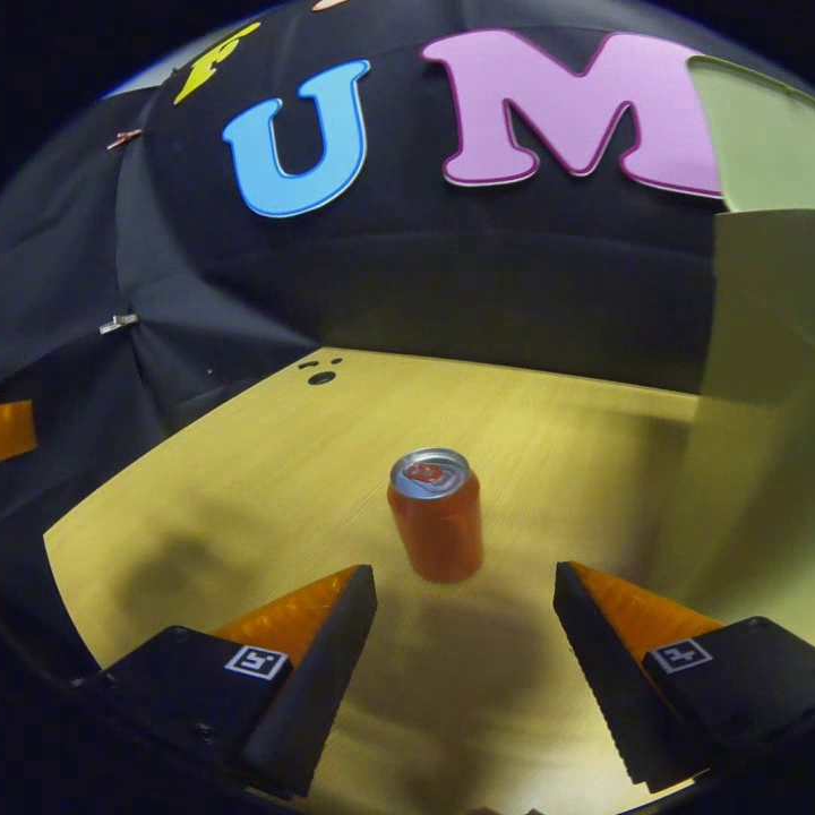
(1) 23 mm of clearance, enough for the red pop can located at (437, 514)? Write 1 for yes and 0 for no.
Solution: 0
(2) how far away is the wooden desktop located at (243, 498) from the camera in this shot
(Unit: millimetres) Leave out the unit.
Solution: 371
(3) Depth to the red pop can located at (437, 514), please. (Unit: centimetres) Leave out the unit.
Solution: 21.5
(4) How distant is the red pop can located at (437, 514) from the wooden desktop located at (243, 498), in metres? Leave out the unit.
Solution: 0.291
